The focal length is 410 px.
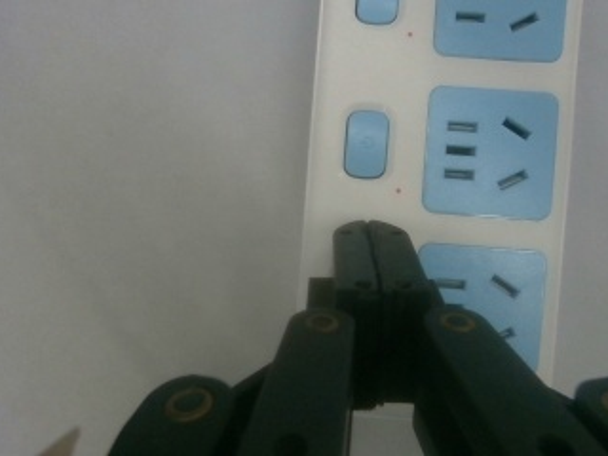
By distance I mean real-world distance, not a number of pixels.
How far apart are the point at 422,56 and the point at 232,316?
10.2cm

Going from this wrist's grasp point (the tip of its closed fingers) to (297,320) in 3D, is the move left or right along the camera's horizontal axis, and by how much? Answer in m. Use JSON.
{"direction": "left", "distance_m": 0.017}

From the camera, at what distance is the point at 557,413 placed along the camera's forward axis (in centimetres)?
5.0

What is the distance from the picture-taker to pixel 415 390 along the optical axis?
0.077m

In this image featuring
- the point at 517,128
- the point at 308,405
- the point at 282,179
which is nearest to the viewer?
the point at 308,405

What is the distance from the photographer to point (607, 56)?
131mm

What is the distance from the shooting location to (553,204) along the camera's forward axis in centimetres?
10.6

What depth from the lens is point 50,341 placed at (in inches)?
5.94

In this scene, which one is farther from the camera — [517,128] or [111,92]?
[111,92]

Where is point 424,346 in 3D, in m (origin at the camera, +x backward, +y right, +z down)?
(-0.071, 0.021, 0.021)

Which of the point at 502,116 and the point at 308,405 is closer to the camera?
the point at 308,405

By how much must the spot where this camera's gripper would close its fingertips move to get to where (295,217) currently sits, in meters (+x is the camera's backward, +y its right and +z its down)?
(-0.031, -0.019, -0.010)

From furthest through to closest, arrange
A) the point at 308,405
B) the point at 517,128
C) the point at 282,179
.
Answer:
the point at 282,179 → the point at 517,128 → the point at 308,405

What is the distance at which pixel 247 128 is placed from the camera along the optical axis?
0.144 metres

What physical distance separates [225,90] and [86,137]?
0.052m

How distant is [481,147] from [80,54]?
0.454ft

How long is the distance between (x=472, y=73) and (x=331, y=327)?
0.081 m

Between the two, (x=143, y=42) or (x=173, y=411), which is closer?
(x=173, y=411)

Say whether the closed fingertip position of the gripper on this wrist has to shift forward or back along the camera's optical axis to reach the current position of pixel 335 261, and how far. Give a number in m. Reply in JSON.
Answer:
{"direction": "back", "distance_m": 0.028}

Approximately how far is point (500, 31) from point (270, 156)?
0.259 ft

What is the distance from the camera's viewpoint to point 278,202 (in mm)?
143

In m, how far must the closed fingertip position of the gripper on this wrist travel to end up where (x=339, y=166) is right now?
0.024

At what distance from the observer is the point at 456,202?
0.109m

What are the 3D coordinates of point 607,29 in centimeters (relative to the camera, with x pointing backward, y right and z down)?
(-13.1, 10.2, -6.7)

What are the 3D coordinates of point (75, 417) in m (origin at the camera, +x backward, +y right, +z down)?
(-0.150, -0.080, 0.067)

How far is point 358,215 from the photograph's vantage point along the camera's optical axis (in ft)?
0.368
